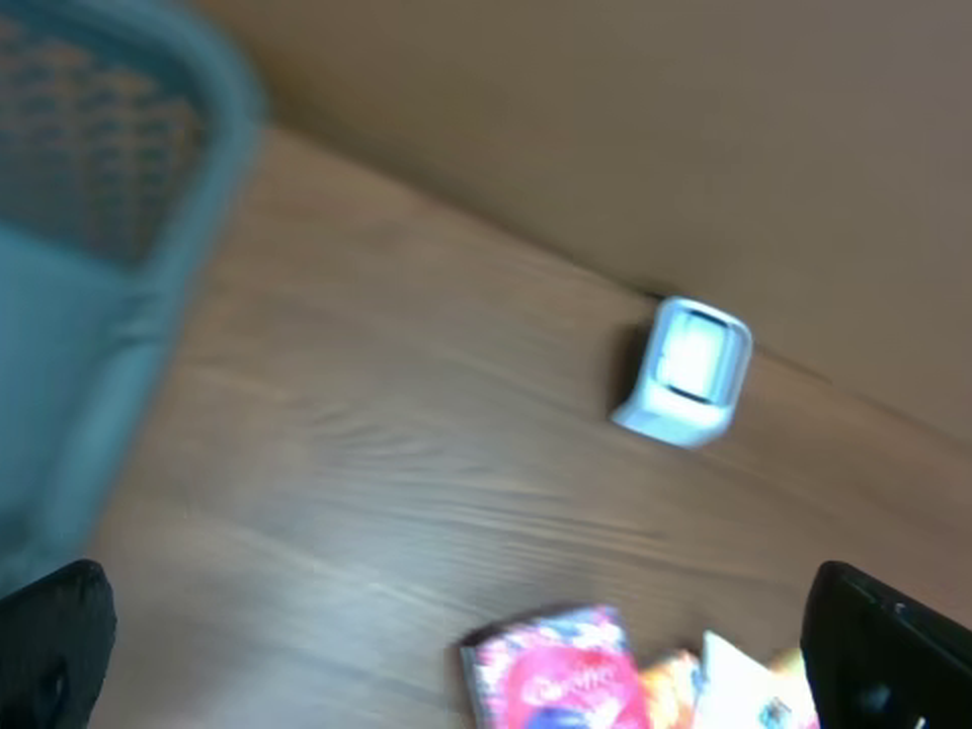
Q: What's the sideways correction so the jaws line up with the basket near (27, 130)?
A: left by 258 mm
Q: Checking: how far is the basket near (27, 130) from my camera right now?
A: 402 mm
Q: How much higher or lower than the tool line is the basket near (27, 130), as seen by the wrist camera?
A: up by 26 mm
